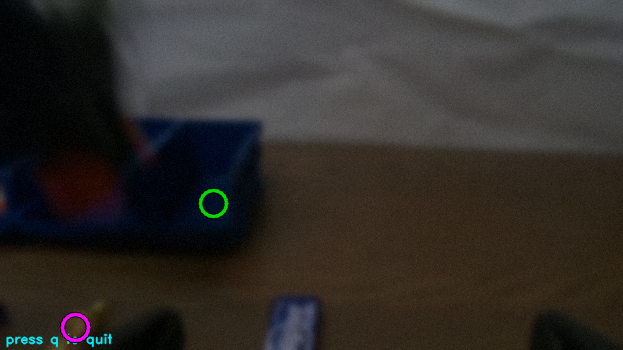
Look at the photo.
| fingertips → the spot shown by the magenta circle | 11.0 in |
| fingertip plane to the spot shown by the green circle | 12.0 in |
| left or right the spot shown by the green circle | left |
